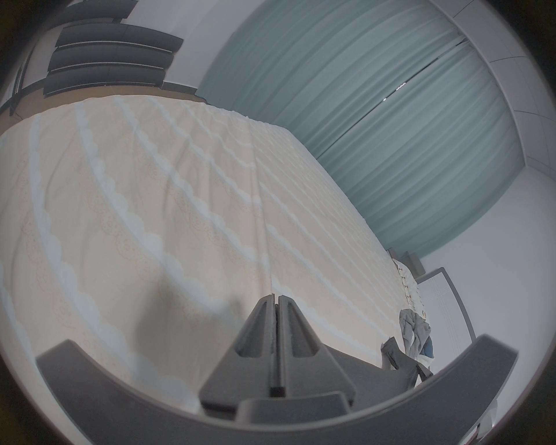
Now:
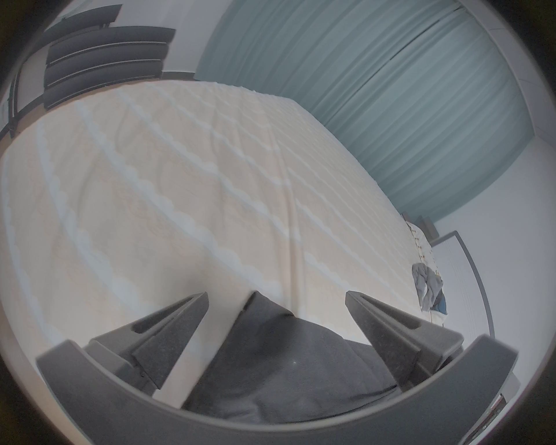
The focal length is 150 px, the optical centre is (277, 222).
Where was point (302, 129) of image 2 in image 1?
[293, 164]
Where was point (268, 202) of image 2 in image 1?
[232, 293]
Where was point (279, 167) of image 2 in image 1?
[257, 228]
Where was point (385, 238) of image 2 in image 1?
[374, 292]
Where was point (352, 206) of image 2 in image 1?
[343, 263]
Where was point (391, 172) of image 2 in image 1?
[380, 208]
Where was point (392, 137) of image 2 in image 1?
[384, 173]
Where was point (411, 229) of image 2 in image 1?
[398, 268]
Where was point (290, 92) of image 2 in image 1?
[286, 120]
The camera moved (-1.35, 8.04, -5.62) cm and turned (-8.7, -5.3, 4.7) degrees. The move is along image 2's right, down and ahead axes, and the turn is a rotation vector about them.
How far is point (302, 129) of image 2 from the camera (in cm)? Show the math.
Same point in image 1: (293, 164)
Lens distortion: too large to triangulate
Depth by eye ≈ 53.6 cm
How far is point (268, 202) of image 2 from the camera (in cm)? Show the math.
Same point in image 1: (232, 293)
Lens distortion: too large to triangulate
Depth by eye ≈ 20.6 cm
